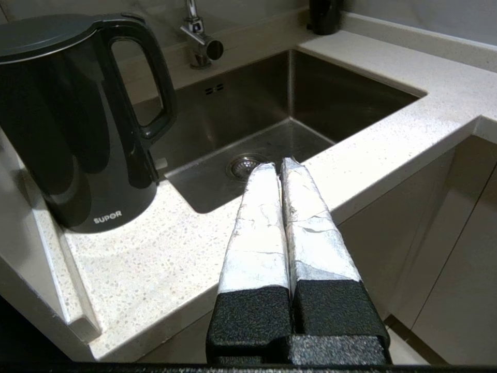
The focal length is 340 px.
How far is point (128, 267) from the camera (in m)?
0.389
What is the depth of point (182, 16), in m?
0.799
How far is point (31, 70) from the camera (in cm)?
30.3
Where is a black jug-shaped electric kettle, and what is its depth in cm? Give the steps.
Location: (66, 119)
Edge pixels: (17, 152), (160, 47)
Size in pixels = √((160 - 17)² + (152 - 47)²) = 177 px
Physical size ≈ 19.3 cm
Depth = focal length · physical size / size in pixels = 340 · 19.3 / 177 = 37.1 cm
